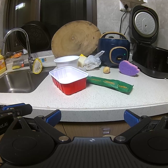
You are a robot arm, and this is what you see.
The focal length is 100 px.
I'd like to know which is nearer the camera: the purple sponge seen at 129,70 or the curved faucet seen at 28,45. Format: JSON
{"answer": "purple sponge"}
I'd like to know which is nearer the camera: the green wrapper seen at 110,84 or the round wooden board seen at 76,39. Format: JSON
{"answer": "green wrapper"}
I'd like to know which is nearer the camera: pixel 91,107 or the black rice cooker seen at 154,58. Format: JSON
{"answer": "pixel 91,107"}
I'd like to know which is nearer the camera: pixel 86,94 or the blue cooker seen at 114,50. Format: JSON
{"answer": "pixel 86,94"}
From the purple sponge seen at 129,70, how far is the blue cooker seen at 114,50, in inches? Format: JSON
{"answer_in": 5}
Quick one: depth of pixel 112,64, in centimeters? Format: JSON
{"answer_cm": 56}
